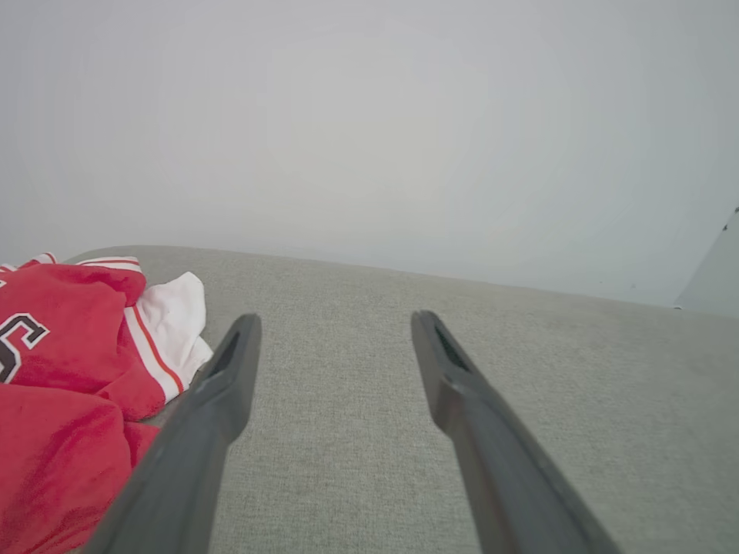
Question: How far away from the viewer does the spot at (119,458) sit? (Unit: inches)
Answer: 7.3

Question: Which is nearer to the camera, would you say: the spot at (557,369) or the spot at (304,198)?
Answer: spot at (557,369)

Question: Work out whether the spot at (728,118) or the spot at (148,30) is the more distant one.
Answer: spot at (728,118)

